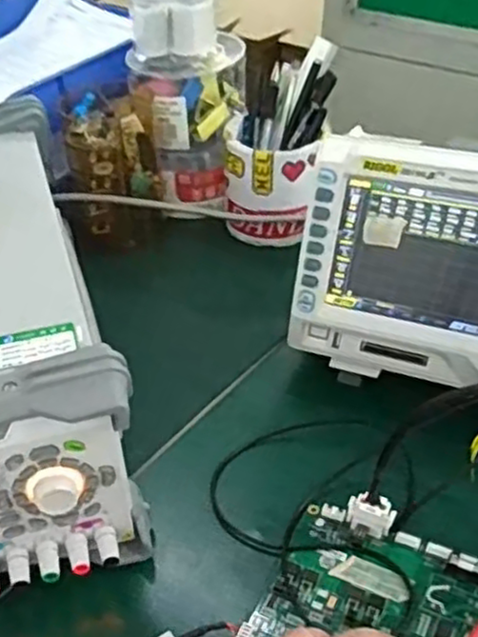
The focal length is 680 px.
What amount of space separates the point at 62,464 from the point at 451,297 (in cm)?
38.1

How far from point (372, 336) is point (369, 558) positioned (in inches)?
6.79

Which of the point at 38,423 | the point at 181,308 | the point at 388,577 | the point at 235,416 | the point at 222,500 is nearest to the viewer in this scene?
the point at 38,423

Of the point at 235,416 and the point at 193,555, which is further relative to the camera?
the point at 235,416

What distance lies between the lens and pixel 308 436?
513mm

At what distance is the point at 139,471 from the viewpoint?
49.5cm

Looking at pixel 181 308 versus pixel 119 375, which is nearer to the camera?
pixel 119 375

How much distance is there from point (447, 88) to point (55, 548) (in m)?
1.253

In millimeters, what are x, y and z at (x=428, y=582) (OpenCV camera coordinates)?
(122, 171, 426)

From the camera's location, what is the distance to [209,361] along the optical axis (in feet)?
1.969

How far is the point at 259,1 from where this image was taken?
7.831 feet

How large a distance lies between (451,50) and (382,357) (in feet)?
3.371

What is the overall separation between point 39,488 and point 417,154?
1.038 ft

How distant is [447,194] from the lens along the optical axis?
1.595ft

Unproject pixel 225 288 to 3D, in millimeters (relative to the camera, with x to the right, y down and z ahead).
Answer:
(-16, -25, 745)

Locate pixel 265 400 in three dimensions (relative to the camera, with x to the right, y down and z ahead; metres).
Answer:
(0.021, 0.071, 0.567)

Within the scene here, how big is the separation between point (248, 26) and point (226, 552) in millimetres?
2014

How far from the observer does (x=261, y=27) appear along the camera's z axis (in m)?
2.209

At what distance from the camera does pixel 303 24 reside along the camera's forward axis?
2263 millimetres

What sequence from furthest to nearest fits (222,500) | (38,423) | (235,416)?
(235,416) → (222,500) → (38,423)

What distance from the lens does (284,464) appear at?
19.76 inches

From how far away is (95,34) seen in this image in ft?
3.166

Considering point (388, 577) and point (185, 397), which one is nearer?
point (388, 577)
